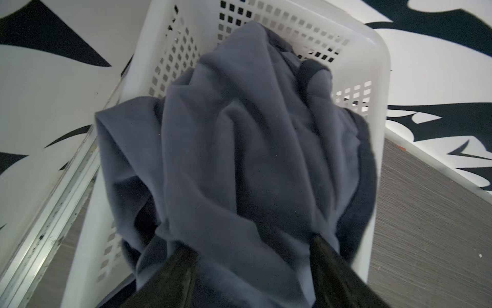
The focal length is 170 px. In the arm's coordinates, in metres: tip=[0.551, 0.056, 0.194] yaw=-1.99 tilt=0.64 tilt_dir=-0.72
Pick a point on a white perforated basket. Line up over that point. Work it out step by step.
White perforated basket: pixel (185, 28)
Going straight down, the gripper lands at: (224, 201)
Gap right in the picture ≈ -0.054 m
Gap up in the picture ≈ 0.187 m
Picture right, in the arm's axes = (cos(yaw), sin(yaw)) = (cos(-1.99), sin(-1.99)) = (-0.407, -0.913)
Picture up, in the arm's axes = (-sin(yaw), cos(yaw)) = (0.913, -0.407)
Move = gap right × picture right + gap up × picture up = -0.054 × (-0.407, -0.913) + 0.187 × (0.913, -0.407) = (0.193, -0.027) m
Goal = tip + move = (0.551, 0.056) + (0.193, -0.027) = (0.744, 0.029) m
Length of the move = √(0.193² + (-0.027)²) = 0.195 m
Lined up before moving (within 0.02 m)? 0.195 ≥ 0.02, so no
